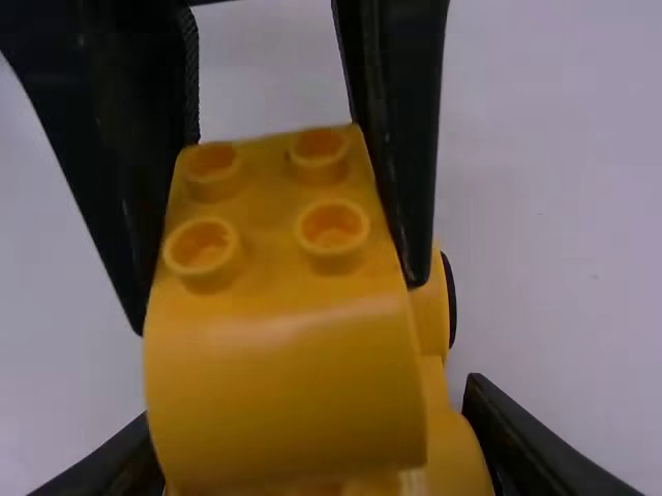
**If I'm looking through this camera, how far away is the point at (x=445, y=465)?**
approximately 2.5 inches

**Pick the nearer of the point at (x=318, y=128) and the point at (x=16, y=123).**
the point at (x=318, y=128)

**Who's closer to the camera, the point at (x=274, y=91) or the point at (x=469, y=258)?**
the point at (x=469, y=258)

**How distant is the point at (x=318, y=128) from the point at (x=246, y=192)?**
approximately 0.6 inches

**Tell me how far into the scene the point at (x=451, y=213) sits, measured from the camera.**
approximately 5.5 inches

